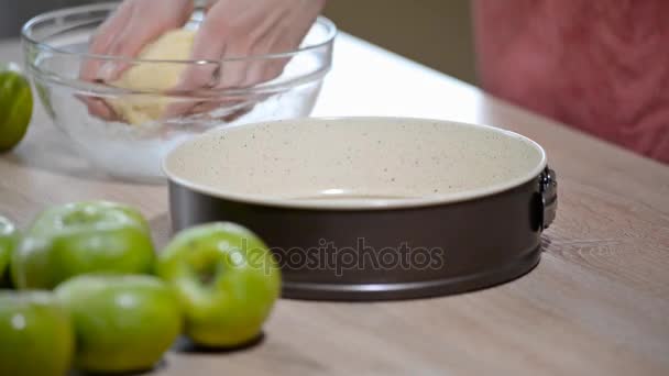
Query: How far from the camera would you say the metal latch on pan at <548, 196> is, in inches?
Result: Approx. 46.5 in.
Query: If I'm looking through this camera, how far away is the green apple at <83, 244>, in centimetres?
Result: Approx. 104.8 cm.
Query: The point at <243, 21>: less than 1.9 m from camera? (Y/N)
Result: Y.
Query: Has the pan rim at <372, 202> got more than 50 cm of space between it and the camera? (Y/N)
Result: Y.
